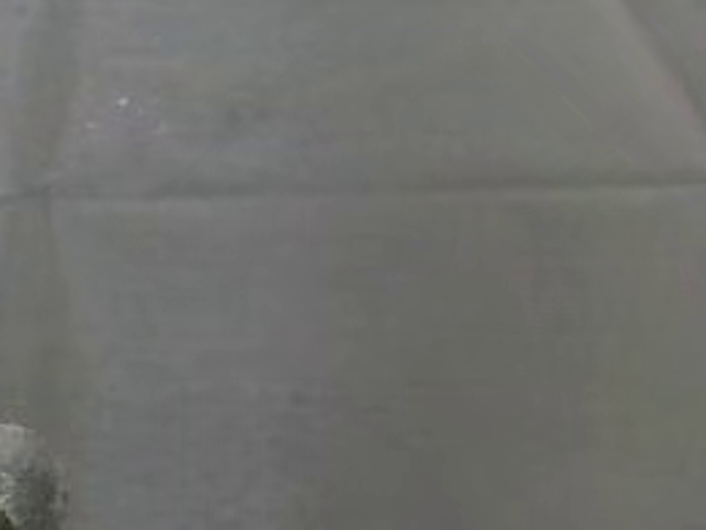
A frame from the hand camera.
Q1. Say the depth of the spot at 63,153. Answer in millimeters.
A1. 303

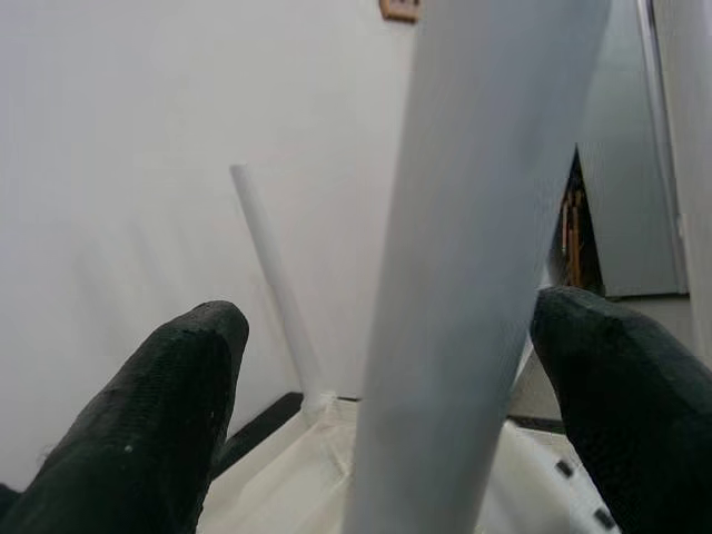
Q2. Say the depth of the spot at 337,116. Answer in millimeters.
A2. 826

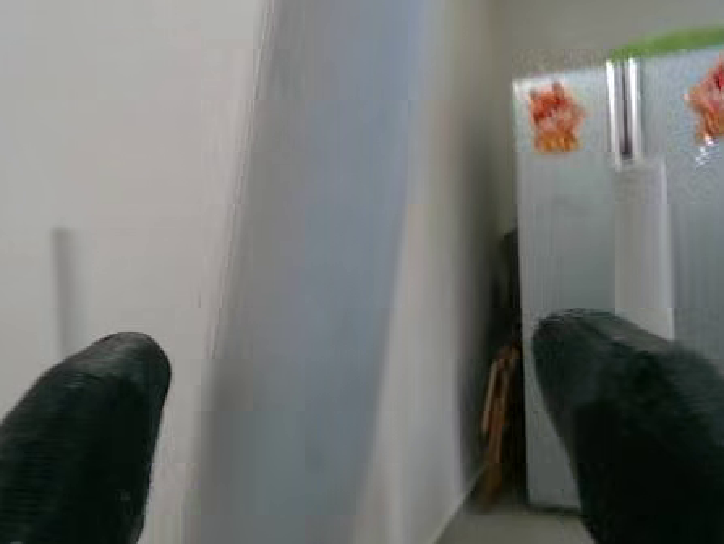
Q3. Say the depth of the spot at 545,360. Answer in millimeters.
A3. 100

